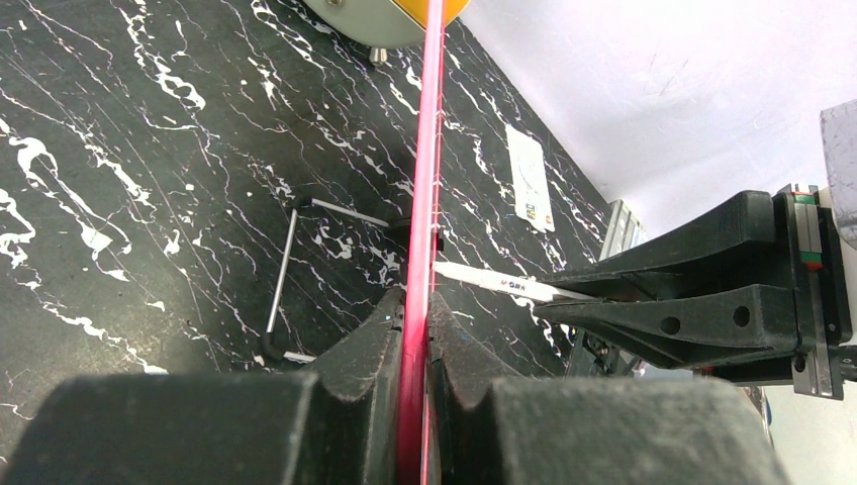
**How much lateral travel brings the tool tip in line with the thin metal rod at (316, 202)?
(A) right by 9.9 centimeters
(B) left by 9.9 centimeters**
(B)

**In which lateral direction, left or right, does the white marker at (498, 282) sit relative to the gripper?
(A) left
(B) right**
(B)

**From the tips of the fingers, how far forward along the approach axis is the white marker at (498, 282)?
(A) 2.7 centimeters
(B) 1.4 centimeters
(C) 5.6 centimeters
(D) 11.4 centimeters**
(C)

